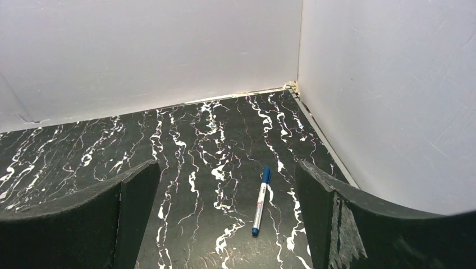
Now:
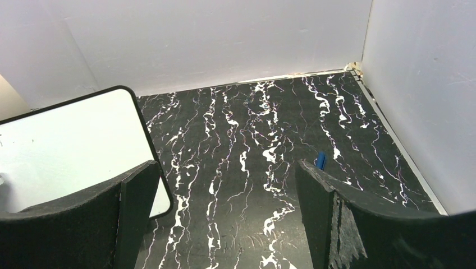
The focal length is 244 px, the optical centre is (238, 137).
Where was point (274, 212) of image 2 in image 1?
[225, 229]
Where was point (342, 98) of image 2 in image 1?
[283, 114]
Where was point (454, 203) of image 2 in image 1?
hidden
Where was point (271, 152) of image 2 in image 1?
[220, 170]
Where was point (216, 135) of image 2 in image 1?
[164, 158]
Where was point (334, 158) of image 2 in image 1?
[279, 171]
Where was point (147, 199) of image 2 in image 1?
on the gripper
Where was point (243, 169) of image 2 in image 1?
[192, 190]
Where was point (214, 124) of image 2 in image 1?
[161, 146]
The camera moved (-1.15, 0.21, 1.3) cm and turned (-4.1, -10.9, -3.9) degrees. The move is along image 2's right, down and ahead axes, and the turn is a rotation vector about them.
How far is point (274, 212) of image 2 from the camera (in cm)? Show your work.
Match in image 1: (225, 229)
Lens distortion: small
Without the rotation = (225, 229) rotated by (4.1, 10.9, 3.9) degrees = (266, 210)
Parallax in x = 266 − 274 = -8 px, too small to triangulate
Estimated depth ≈ 38.8 cm
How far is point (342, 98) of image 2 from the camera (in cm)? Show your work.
Match in image 1: (283, 114)
Lens distortion: small
Without the rotation = (283, 114) rotated by (4.1, 10.9, 3.9) degrees = (336, 99)
Parallax in x = 336 − 342 = -6 px, too small to triangulate
Estimated depth ≈ 58.0 cm
